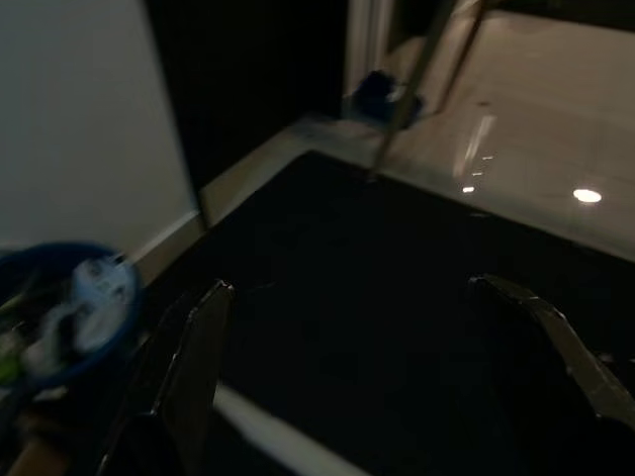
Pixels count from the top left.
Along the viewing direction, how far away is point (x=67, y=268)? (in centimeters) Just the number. 78.1
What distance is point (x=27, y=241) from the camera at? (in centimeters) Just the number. 79.5
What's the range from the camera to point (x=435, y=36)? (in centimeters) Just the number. 108.7
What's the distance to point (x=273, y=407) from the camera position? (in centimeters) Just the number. 85.3
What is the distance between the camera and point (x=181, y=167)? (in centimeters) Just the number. 104.2
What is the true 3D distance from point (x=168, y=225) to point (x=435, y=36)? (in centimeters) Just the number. 85.6
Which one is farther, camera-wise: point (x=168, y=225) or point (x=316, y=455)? point (x=168, y=225)
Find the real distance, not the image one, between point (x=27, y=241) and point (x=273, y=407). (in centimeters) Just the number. 57.4
